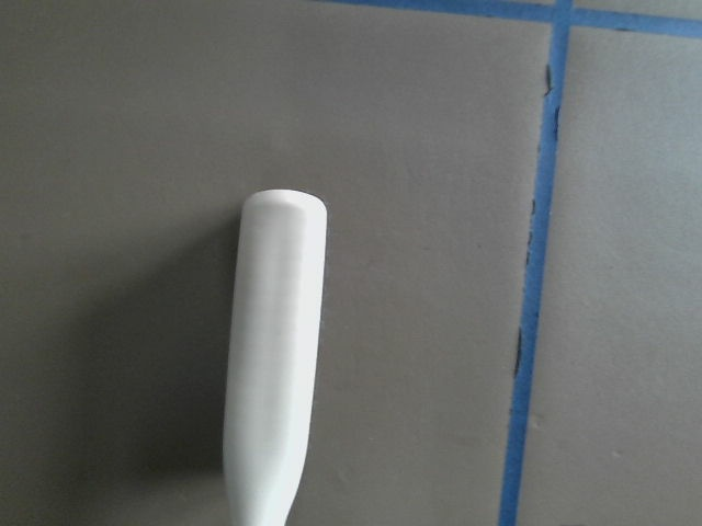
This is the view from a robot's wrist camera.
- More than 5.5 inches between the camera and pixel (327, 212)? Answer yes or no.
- Yes
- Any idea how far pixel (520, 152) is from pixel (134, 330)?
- Pixel (520, 152) and pixel (134, 330) sit about 9.3 inches from each other.
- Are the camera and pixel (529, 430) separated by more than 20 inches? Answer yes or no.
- No
